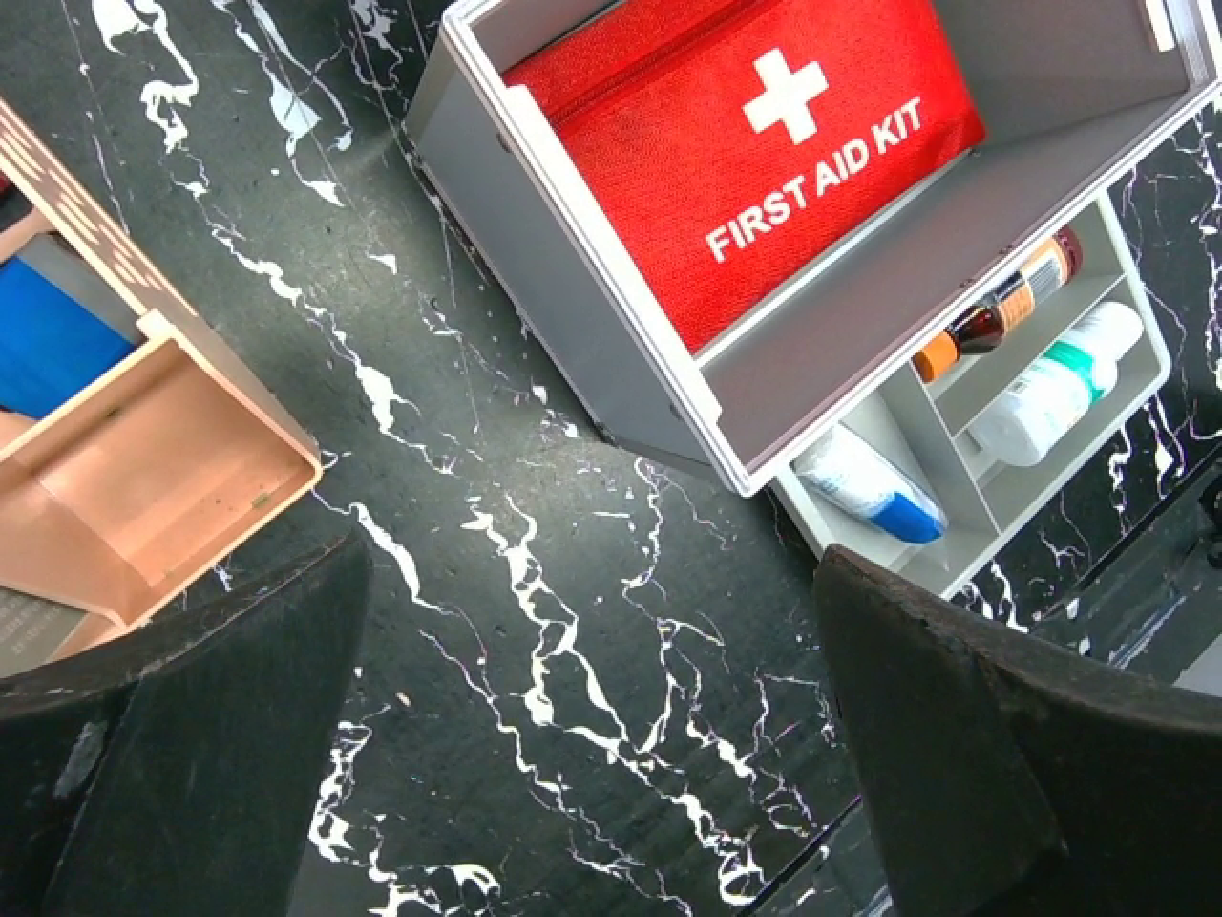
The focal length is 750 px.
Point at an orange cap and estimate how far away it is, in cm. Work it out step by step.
Pixel: (944, 354)
Edge pixels: (920, 374), (954, 340)
Apparent span = √((954 − 920)² + (374 − 340)²) = 48 px
Physical span ≈ 2.2 cm
Distance = focal length × physical span / apparent span = 750 × 2.2 / 48 = 34.4 cm
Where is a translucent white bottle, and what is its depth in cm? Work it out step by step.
Pixel: (1054, 392)
Edge pixels: (993, 453), (1137, 314)
Apparent span = √((1137 − 993)² + (453 − 314)²) = 200 px
Physical span ≈ 10.7 cm
Distance = focal length × physical span / apparent span = 750 × 10.7 / 200 = 40.1 cm
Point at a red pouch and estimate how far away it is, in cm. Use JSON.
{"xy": [736, 132], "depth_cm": 30.3}
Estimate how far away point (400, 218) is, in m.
0.30
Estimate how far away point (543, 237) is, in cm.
22.9
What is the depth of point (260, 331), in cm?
28.7
